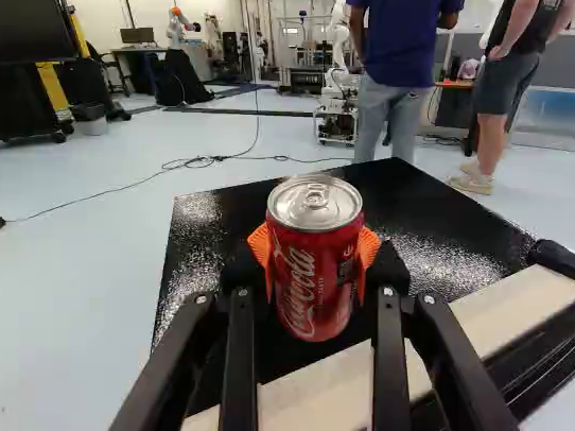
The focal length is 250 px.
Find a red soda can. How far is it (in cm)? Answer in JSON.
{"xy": [317, 288], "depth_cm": 15.2}
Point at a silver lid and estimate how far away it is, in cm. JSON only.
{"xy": [315, 204], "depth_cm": 14.4}
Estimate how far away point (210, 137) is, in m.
3.216
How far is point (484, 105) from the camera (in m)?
1.733
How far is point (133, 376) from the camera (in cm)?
88.0
